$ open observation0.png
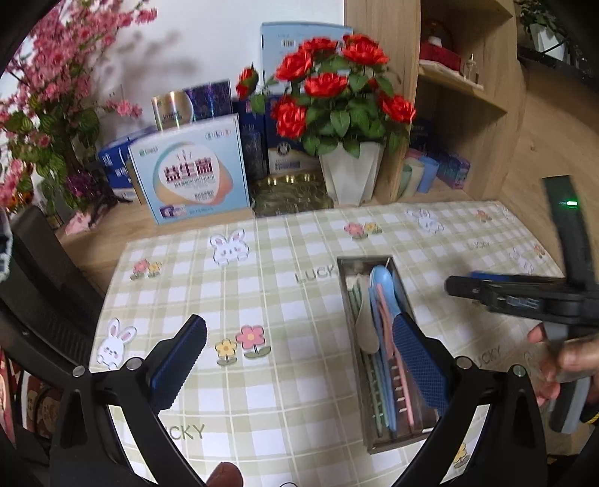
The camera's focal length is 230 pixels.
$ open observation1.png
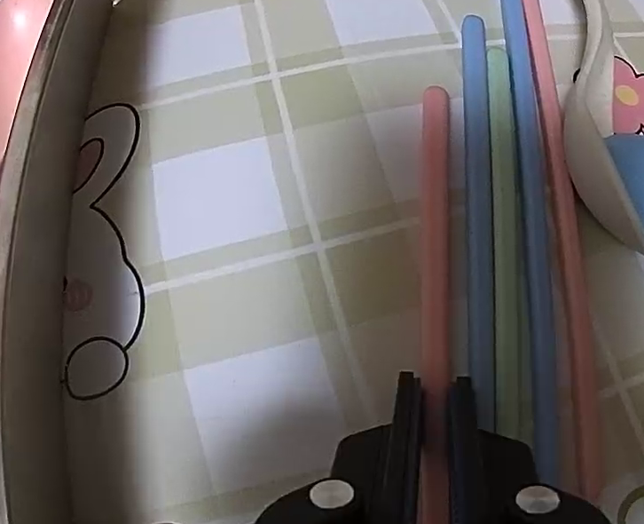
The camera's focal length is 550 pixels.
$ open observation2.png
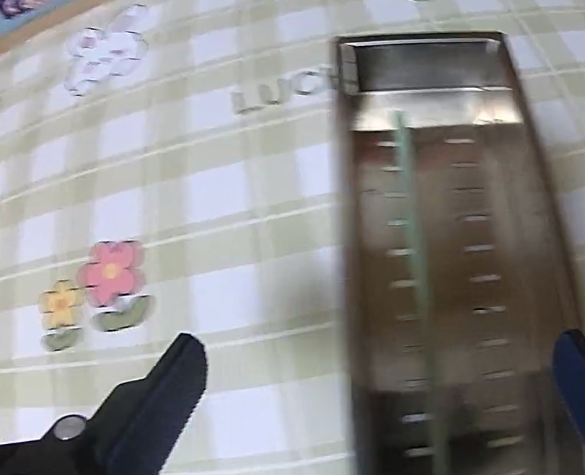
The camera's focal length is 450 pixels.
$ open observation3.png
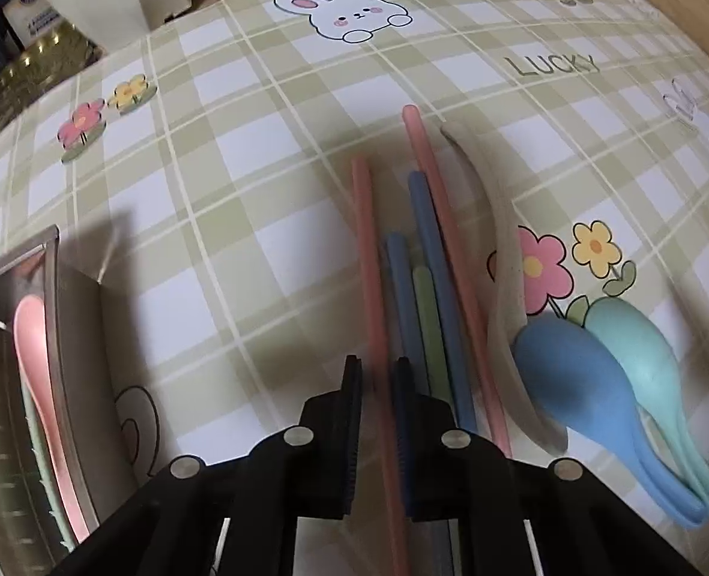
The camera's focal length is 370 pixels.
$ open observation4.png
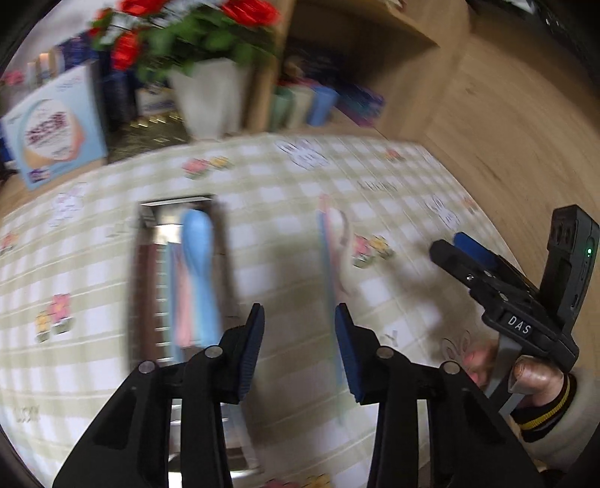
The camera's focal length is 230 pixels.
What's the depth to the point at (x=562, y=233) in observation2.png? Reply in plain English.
Along the camera's viewing axis, the point at (x=562, y=233) in observation2.png is 6.3 inches out.

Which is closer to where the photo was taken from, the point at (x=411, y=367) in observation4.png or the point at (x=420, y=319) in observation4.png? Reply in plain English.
Of the point at (x=411, y=367) in observation4.png and the point at (x=420, y=319) in observation4.png, the one in front from the camera's view is the point at (x=411, y=367) in observation4.png.

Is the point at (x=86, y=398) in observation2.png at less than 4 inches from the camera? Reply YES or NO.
NO

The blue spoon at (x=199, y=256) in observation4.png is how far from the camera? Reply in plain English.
The z-distance from the camera to the blue spoon at (x=199, y=256) in observation4.png is 8.8 inches.

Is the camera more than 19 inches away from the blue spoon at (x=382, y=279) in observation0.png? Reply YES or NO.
NO

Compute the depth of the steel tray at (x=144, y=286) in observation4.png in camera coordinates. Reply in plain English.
Along the camera's viewing axis, the steel tray at (x=144, y=286) in observation4.png is 8.1 inches out.

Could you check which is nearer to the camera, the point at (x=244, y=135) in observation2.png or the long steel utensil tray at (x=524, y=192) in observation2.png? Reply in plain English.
Checking the point at (x=244, y=135) in observation2.png against the long steel utensil tray at (x=524, y=192) in observation2.png, the one with less depth is the long steel utensil tray at (x=524, y=192) in observation2.png.

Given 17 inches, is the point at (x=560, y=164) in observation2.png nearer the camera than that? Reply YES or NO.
YES

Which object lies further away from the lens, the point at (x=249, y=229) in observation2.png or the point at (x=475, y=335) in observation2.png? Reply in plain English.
Of the point at (x=249, y=229) in observation2.png and the point at (x=475, y=335) in observation2.png, the one sitting further away is the point at (x=249, y=229) in observation2.png.

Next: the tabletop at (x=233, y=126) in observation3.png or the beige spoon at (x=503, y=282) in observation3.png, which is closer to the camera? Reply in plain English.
Comparing how far the tabletop at (x=233, y=126) in observation3.png and the beige spoon at (x=503, y=282) in observation3.png are from the camera, the nearer is the beige spoon.

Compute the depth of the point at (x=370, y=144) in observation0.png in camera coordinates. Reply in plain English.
The estimated depth of the point at (x=370, y=144) in observation0.png from the camera is 16.9 inches.

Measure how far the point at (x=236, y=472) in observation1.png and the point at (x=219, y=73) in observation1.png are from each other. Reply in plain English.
distance from the point at (x=236, y=472) in observation1.png to the point at (x=219, y=73) in observation1.png is roughly 4.7 inches

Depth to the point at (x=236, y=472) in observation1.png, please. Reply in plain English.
The point at (x=236, y=472) in observation1.png sits 4.8 inches from the camera.

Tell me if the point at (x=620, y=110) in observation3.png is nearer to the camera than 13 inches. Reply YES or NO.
YES

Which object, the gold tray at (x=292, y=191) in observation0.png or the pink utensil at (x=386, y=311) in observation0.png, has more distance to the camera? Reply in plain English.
Checking the gold tray at (x=292, y=191) in observation0.png against the pink utensil at (x=386, y=311) in observation0.png, the farther from the camera turns out to be the gold tray.

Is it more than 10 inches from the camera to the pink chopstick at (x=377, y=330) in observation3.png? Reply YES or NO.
NO

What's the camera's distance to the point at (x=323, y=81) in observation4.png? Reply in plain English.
The point at (x=323, y=81) in observation4.png appears at a camera distance of 24.6 inches.

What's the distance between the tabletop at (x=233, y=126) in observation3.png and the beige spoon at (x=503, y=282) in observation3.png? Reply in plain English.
The distance separating the tabletop at (x=233, y=126) in observation3.png and the beige spoon at (x=503, y=282) in observation3.png is roughly 5.9 inches.

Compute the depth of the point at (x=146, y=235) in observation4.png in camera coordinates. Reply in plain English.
The camera is separated from the point at (x=146, y=235) in observation4.png by 9.1 inches.

